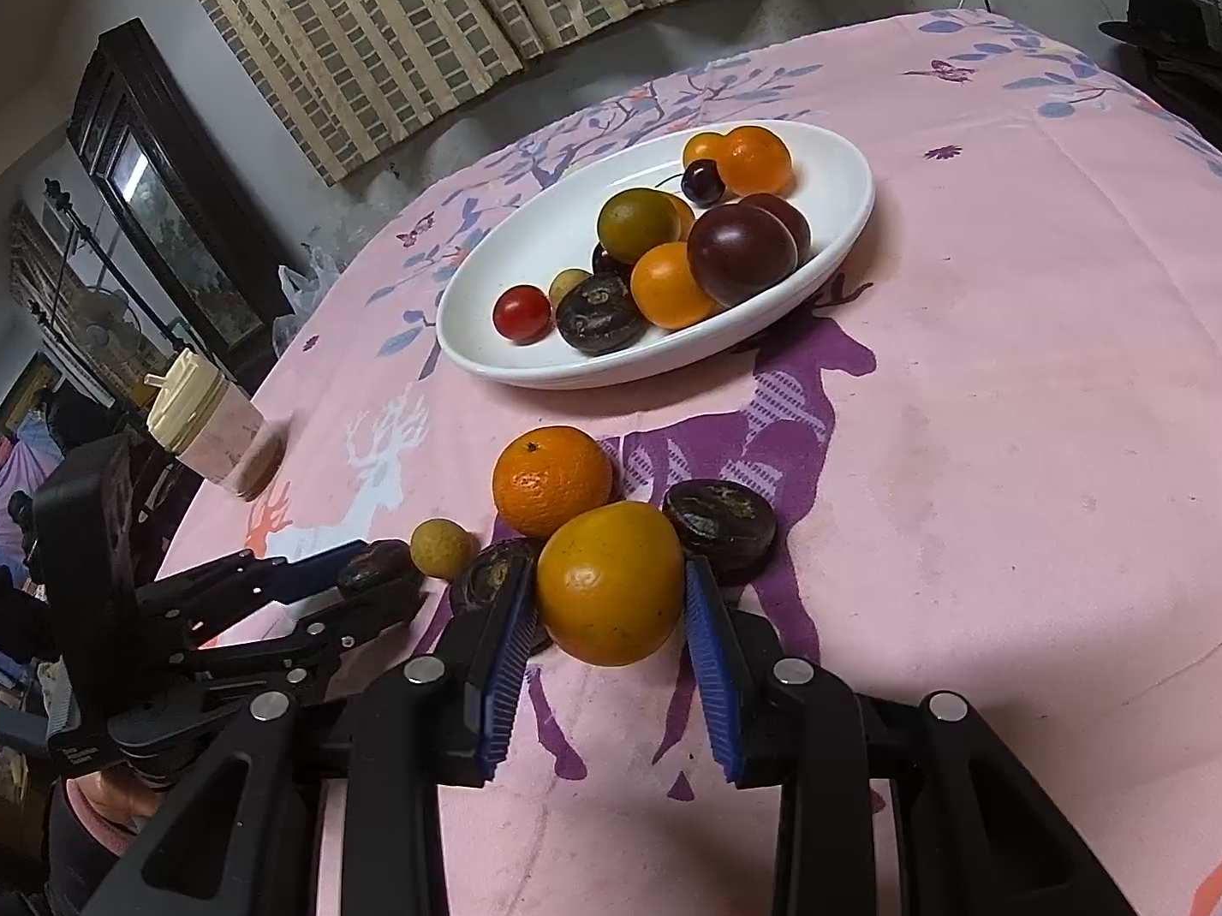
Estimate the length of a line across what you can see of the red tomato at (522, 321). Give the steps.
True span ≈ 3.1 cm
Edges: (522, 285), (522, 343)
Apparent span = 343 - 285 = 58 px
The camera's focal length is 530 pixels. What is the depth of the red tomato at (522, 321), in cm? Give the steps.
Distance = focal length × true span / apparent span = 530 × 3.1 / 58 = 28.3 cm
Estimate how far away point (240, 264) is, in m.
1.269
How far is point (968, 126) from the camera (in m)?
0.242
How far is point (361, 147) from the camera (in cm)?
103.3
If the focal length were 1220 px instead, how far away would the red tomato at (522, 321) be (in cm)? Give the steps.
Distance = focal length × true span / apparent span = 1220 × 3.1 / 58 = 65.2 cm
